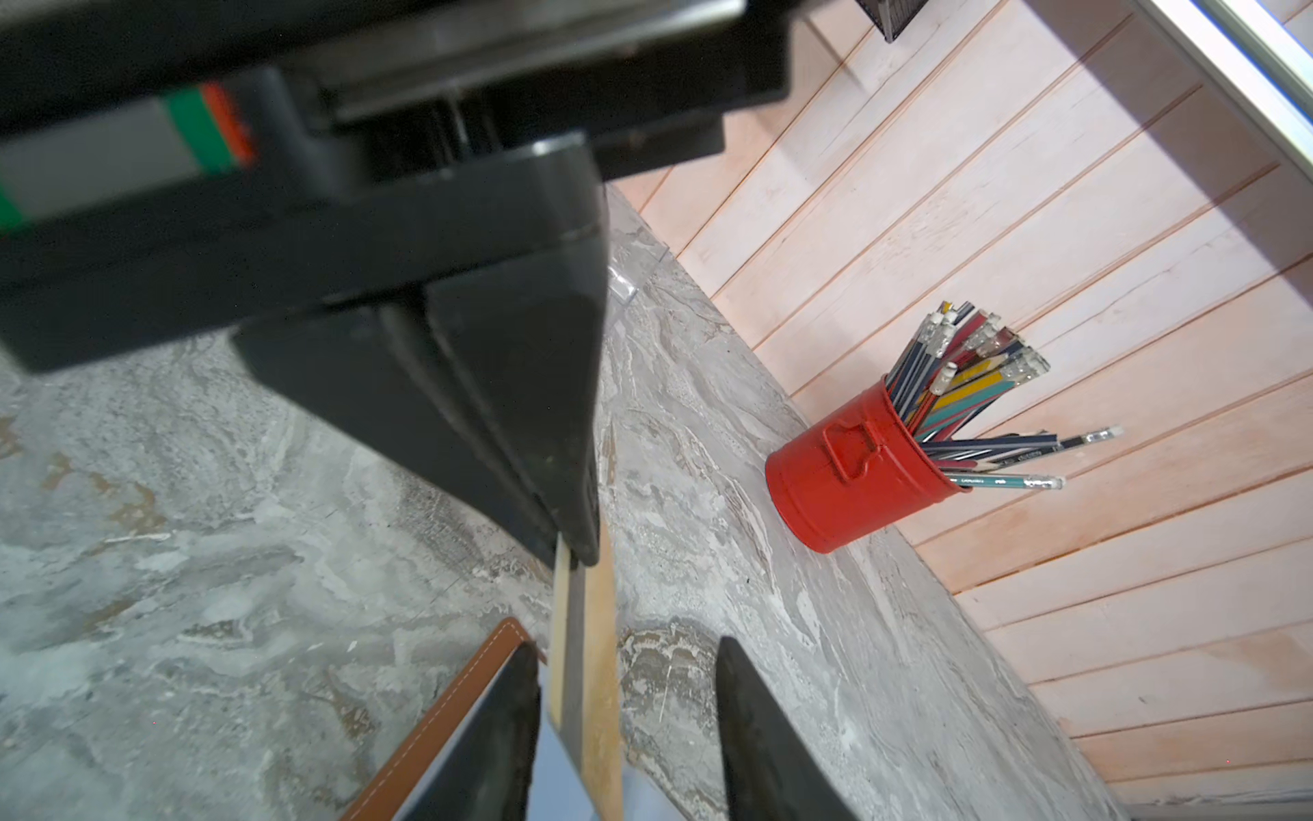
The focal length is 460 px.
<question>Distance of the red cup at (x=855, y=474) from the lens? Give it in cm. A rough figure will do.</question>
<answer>Roughly 33 centimetres</answer>
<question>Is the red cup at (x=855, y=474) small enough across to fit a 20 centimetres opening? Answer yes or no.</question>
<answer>Yes</answer>
